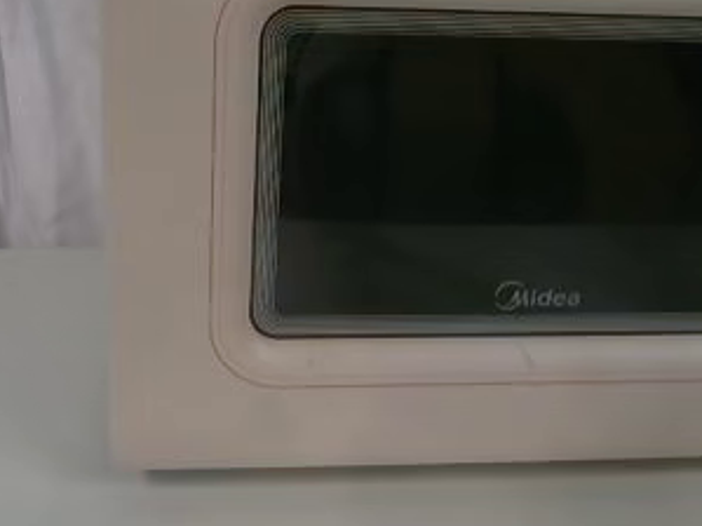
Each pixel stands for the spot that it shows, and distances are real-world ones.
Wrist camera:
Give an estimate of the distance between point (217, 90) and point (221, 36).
~1.9 centimeters

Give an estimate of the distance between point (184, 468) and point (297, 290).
~9.0 centimeters

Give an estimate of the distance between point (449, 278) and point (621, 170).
~7.6 centimeters

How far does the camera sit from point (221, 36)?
~30.5 centimeters

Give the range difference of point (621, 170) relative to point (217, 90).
~5.0 centimeters

